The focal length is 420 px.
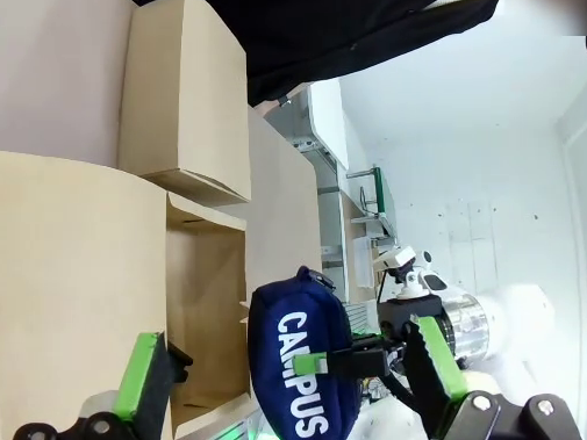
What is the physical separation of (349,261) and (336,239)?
0.131 meters

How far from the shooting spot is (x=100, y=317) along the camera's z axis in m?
0.297

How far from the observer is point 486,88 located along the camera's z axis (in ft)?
9.920

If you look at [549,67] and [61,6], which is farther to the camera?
[549,67]

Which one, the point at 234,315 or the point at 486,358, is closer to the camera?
the point at 486,358

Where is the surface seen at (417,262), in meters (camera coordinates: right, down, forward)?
(0.154, 0.053, 0.505)

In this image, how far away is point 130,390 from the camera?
102 mm

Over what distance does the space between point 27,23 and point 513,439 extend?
47.1 centimetres

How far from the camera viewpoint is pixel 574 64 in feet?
8.574

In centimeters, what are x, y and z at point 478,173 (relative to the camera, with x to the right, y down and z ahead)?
(164.7, -41.5, 349.5)

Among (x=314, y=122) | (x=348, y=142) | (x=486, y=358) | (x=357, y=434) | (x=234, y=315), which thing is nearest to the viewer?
(x=486, y=358)

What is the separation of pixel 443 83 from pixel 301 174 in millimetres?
2406

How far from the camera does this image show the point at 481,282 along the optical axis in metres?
3.307

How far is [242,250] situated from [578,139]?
12.118 feet

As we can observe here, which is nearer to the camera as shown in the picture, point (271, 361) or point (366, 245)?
point (271, 361)

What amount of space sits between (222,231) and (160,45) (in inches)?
10.22

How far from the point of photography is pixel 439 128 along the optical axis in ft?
11.660

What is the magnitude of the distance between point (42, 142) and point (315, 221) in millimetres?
914

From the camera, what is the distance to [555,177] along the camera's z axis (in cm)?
326.9

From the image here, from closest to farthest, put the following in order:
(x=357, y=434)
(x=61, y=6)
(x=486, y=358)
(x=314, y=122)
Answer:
(x=61, y=6) → (x=486, y=358) → (x=357, y=434) → (x=314, y=122)

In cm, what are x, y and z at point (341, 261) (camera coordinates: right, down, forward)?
(23.9, 20.8, 209.1)

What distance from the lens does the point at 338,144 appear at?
66.77 inches

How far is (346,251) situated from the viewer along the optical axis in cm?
210.8
